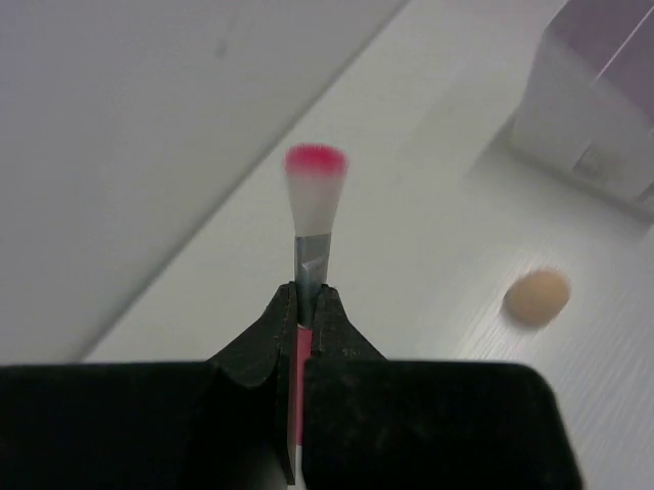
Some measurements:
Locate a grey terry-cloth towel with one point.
grey terry-cloth towel not found
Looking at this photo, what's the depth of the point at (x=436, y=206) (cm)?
38.5
